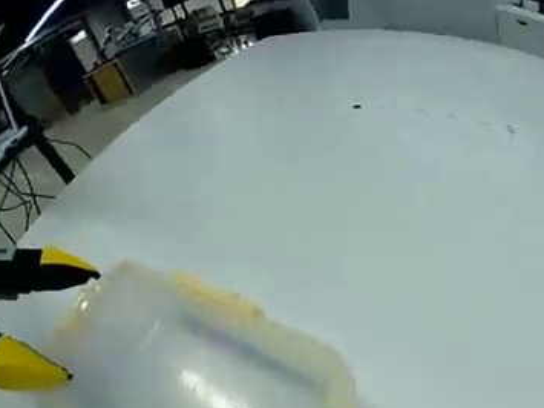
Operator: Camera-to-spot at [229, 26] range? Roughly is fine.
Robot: 169 inches
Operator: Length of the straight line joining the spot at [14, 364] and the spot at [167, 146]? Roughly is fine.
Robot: 17 inches
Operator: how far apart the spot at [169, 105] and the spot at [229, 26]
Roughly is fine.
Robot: 172 inches
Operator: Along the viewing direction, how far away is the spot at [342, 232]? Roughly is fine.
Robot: 10 inches
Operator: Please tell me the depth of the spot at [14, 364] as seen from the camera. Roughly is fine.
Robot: 4 inches
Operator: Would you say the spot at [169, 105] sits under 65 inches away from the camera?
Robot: Yes
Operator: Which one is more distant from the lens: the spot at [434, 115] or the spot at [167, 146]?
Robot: The spot at [167, 146]
